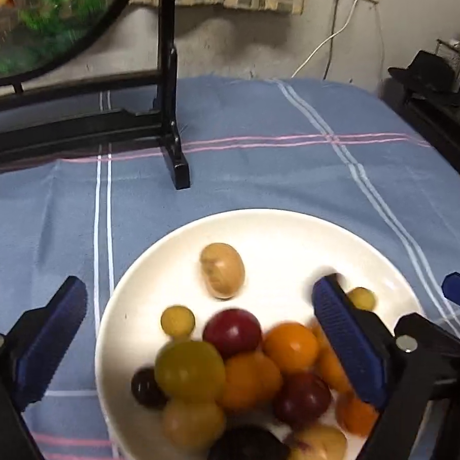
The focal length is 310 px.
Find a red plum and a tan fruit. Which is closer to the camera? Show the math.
Red plum: pixel (232, 331), depth ≈ 18.4 cm
Tan fruit: pixel (222, 276), depth ≈ 21.8 cm
Comparison: 18.4 < 21.8
Closer to the camera: red plum
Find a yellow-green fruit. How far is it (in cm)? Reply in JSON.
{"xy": [189, 371], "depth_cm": 14.1}
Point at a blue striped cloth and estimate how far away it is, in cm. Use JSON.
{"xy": [250, 155], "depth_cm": 38.0}
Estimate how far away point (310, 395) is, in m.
0.151
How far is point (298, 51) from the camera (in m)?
0.987
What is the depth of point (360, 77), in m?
1.083
